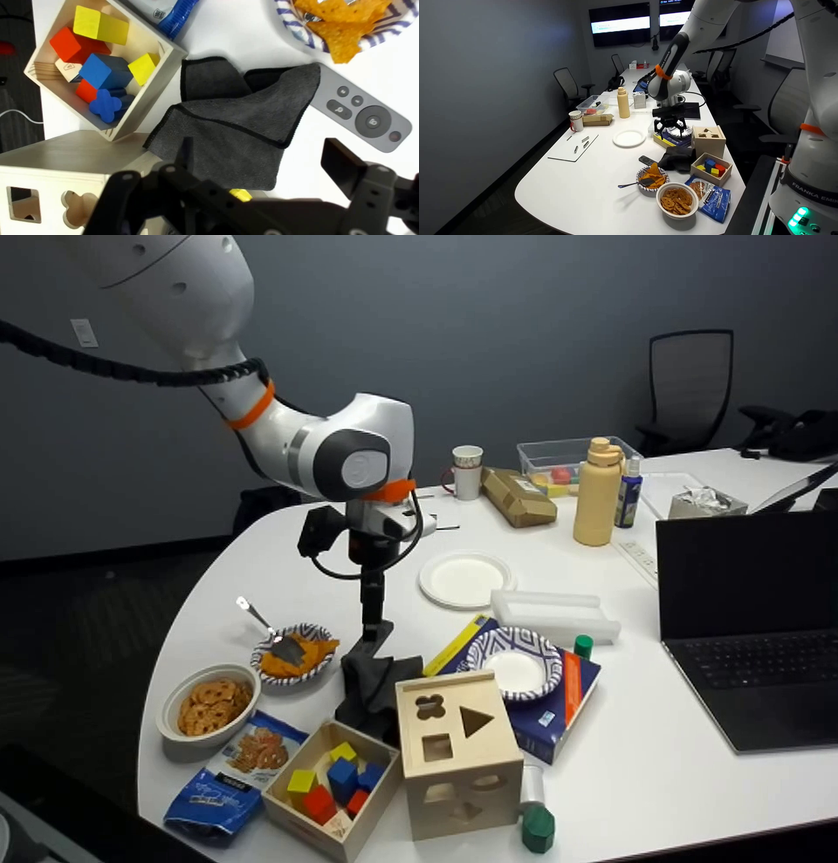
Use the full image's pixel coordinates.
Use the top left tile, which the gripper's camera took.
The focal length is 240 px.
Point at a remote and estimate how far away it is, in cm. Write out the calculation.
Location: (355, 109)
Opposite edges: (346, 128), (369, 94)
Size in pixels = sqrt((369 - 346)^2 + (128 - 94)^2) = 41 px
Actual size: about 4.6 cm
Distance = focal length * actual size / size in pixels = 240 * 4.6 / 41 = 26.9 cm
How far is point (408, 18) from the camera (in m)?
0.24
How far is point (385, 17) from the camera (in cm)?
25.5
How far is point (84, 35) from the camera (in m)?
0.26
